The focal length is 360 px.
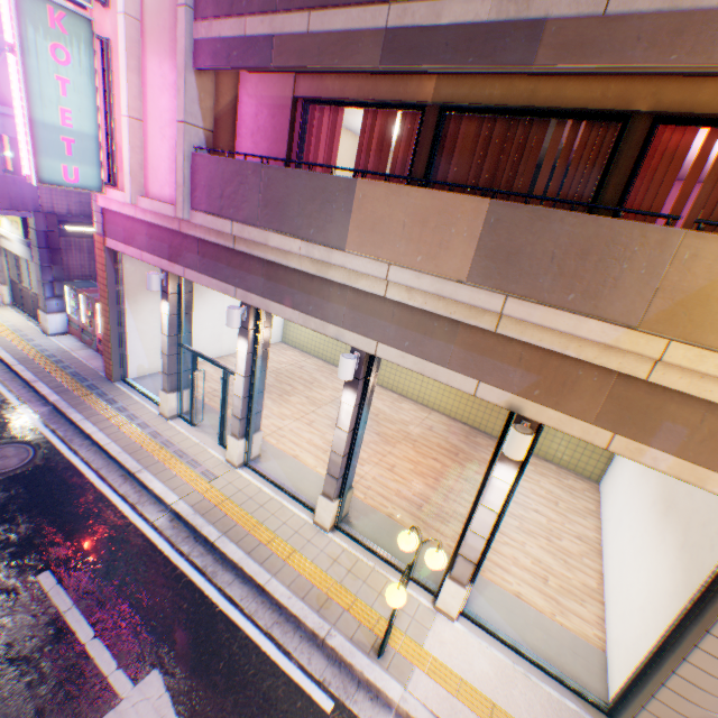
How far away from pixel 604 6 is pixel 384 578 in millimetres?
8776

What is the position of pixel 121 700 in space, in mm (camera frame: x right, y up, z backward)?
(-3209, -4620, -4855)

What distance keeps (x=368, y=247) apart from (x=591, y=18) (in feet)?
11.1

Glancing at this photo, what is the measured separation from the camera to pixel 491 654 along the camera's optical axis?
6117 millimetres

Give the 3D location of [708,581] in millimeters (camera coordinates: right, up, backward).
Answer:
(4418, -2816, -4539)

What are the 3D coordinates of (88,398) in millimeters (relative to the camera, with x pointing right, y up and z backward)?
(-7883, -1159, -10445)

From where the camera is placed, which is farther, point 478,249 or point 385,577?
point 385,577

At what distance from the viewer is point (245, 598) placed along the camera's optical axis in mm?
6371

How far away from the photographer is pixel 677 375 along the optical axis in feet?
13.1

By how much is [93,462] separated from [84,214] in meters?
9.79

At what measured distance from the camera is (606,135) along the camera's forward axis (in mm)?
5062

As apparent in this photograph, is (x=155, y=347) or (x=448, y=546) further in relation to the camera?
(x=155, y=347)

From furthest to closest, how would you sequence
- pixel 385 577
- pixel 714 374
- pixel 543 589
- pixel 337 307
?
pixel 543 589 → pixel 385 577 → pixel 337 307 → pixel 714 374

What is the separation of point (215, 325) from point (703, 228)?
45.3 feet

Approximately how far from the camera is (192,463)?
887 centimetres

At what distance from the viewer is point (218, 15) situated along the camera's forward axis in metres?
6.06

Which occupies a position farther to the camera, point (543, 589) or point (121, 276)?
point (121, 276)

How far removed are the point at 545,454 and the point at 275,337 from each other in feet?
40.5

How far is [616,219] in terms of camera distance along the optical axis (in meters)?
3.91

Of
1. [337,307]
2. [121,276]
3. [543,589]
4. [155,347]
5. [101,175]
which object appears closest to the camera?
[337,307]

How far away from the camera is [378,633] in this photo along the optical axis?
239 inches

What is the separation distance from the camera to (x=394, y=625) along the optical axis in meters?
6.25

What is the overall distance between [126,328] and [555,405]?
39.0ft
